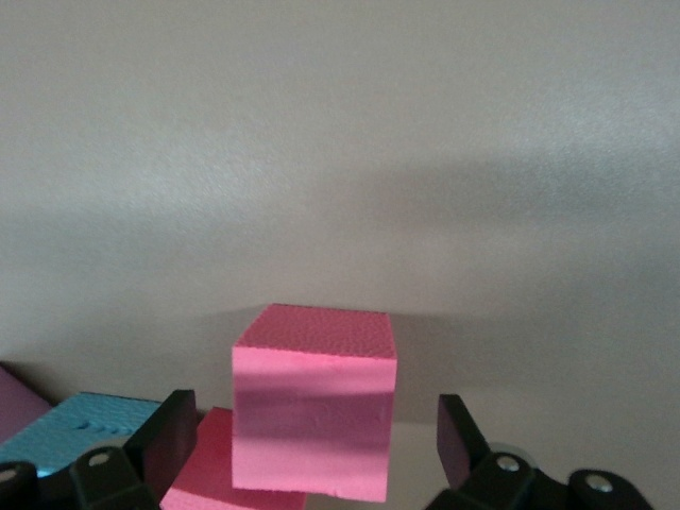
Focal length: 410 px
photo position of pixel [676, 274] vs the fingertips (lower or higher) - Higher.
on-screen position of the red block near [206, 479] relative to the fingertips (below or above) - Below.
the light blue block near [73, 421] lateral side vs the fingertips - Left.
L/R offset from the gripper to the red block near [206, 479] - 0.047 m left.
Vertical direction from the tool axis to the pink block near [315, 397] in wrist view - Up.
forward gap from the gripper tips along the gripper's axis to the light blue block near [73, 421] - 0.033 m.
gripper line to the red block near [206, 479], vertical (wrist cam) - 0.030 m down.
